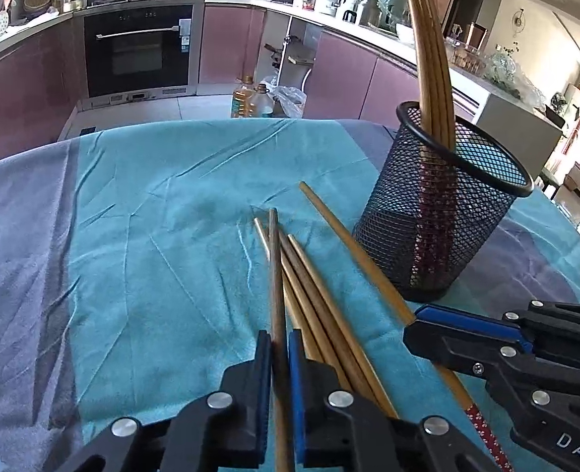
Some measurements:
### Is the surface at 57,271 at a shallower depth than the surface at 73,187? Answer yes or no.
yes

### Is the surface at 530,380 at a shallower depth than the surface at 68,48? Answer yes or no.
yes

### Is the surface at 50,159 at a shallower depth than the surface at 487,407? Answer yes or no.
no

### How far is the surface at 49,249 from me, looking through this camera, in inches? Round it.
~6 inches

### Distance of the surface at 530,380 relative to the surface at 73,187, in inches? Round it.
~11 inches

### Based on this photo, what's the distance between the surface at 57,271 and the surface at 50,159, in inches? Round it.
~5 inches

